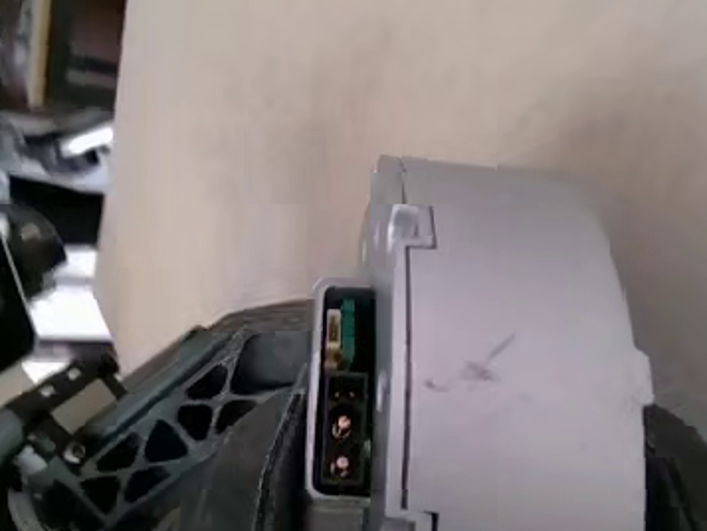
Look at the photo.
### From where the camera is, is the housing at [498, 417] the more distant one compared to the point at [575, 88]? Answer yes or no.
no

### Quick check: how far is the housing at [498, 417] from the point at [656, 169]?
~0.083 m

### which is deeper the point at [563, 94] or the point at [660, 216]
the point at [563, 94]

